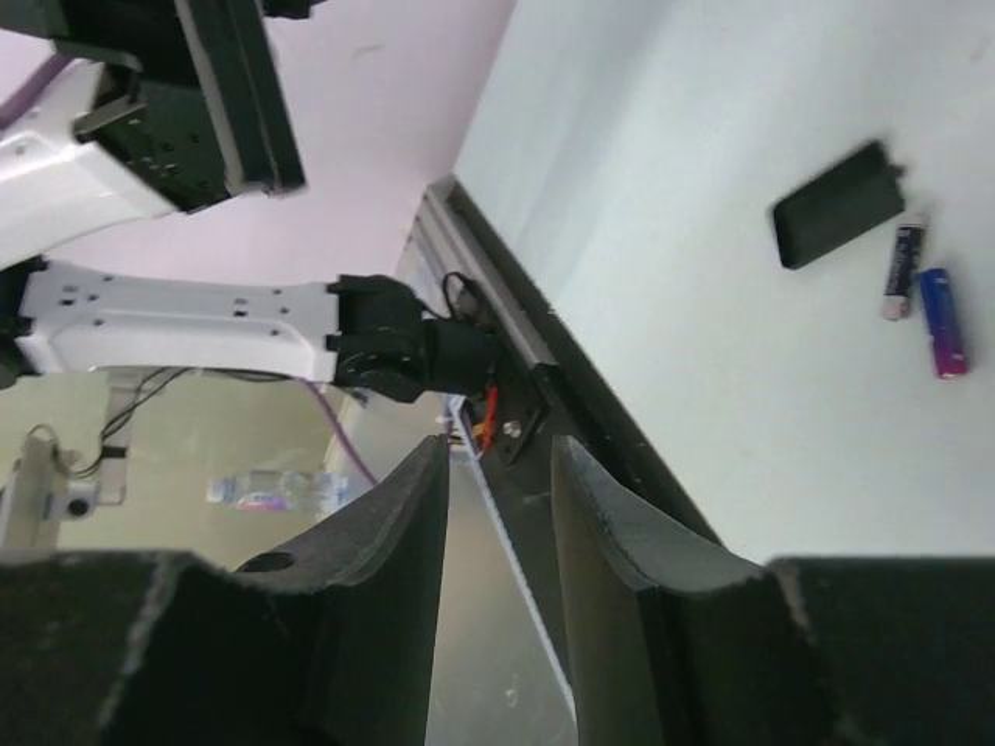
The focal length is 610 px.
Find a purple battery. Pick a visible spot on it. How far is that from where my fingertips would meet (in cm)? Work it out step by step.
Where the fingertips would meet: at (499, 445), depth ≈ 14.9 cm
Purple battery: at (935, 280), depth ≈ 23.4 cm
Ahead = object depth − fingertip depth = 23.4 − 14.9 = 8.5 cm
Right of the fingertips ≈ 16.9 cm
Down from the fingertips ≈ -5.4 cm
Total distance = √(ahead² + right² + down²) = √(8.5² + 16.9² + (-5.4)²) = 19.7 cm
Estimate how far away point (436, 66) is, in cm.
65.4
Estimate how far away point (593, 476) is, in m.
0.113
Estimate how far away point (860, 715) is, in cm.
2.9
